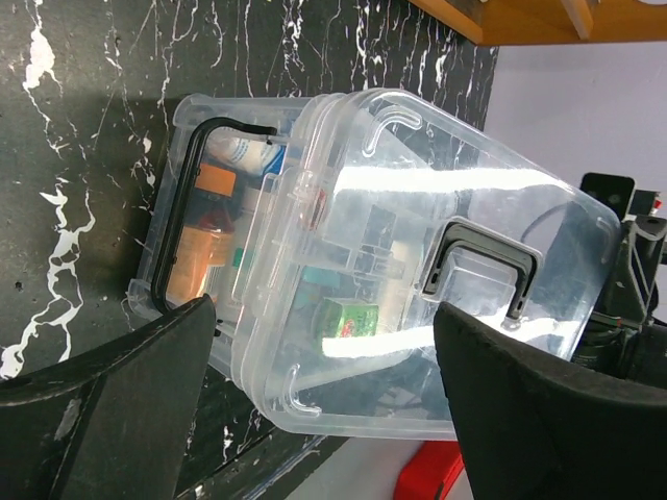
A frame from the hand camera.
Is it the spot at pixel x=289, y=54 or the spot at pixel x=622, y=301 that's closer to the camera?

the spot at pixel x=622, y=301

Is it the spot at pixel x=184, y=70 or the spot at pixel x=151, y=457 that's closer to the camera?

the spot at pixel x=151, y=457

Compute the depth of the spot at pixel x=545, y=180 in camera coordinates.

around 233 millimetres

What's the distance to the spot at pixel x=199, y=103 from the camera position?

around 261 millimetres

does the camera sit more than 400 millimetres from the spot at pixel x=169, y=100

no

Report the point-to-point distance between the spot at pixel x=545, y=180 and the spot at pixel x=169, y=100.

around 235 millimetres

The spot at pixel x=622, y=301 to the spot at pixel x=289, y=54, how far?

around 306 millimetres

